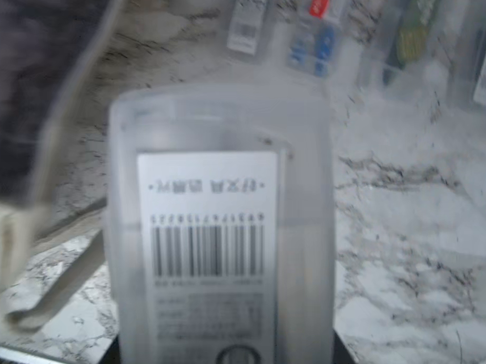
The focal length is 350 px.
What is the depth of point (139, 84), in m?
0.330
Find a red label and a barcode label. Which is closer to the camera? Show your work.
Red label: at (319, 3), depth ≈ 30.8 cm
Barcode label: at (217, 249), depth ≈ 6.8 cm
Compare the depths: 6.8 < 30.8
Closer: barcode label
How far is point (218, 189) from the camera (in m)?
0.066
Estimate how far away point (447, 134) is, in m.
0.306
